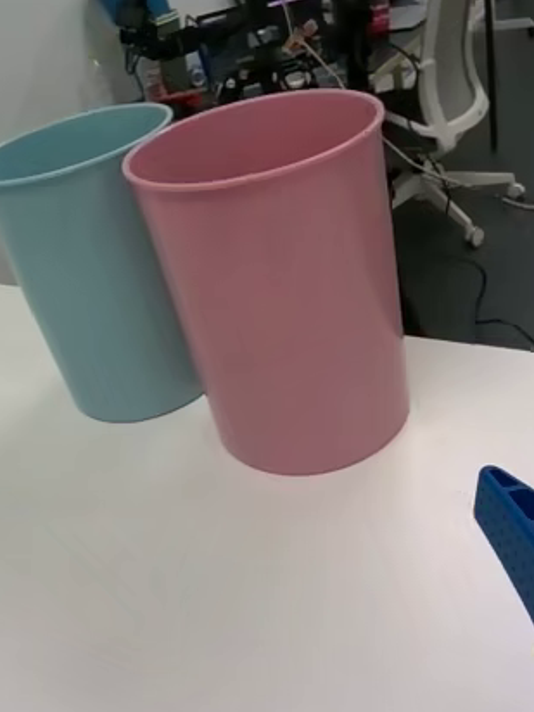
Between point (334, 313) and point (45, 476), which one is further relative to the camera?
point (45, 476)

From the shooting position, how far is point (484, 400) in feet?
1.664

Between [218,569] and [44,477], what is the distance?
17.9 cm

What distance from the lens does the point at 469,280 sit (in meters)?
2.180

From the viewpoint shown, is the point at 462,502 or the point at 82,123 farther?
the point at 82,123

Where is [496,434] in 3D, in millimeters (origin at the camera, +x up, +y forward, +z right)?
(-52, 477, 155)

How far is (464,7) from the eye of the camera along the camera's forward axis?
2173 millimetres

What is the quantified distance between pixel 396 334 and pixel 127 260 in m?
0.196

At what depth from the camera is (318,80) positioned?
91.5cm

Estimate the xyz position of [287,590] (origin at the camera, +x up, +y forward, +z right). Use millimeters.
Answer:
(-135, 406, 11)

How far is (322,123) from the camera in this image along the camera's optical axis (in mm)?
464

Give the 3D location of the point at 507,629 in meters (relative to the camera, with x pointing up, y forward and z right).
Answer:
(-0.138, 0.364, 0.121)

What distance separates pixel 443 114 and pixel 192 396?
194.7 cm

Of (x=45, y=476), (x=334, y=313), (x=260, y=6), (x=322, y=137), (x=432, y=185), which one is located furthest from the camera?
(x=432, y=185)

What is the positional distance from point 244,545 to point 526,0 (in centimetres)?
623.5

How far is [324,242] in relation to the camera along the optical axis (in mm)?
378

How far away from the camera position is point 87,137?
22.49 inches

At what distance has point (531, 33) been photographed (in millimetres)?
4527

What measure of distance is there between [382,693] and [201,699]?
0.093 meters

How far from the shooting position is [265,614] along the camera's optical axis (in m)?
0.396

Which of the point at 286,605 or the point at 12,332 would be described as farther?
the point at 12,332

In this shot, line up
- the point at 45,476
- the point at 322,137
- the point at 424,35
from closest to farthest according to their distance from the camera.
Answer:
the point at 322,137, the point at 45,476, the point at 424,35

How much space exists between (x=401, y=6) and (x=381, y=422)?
2440 millimetres
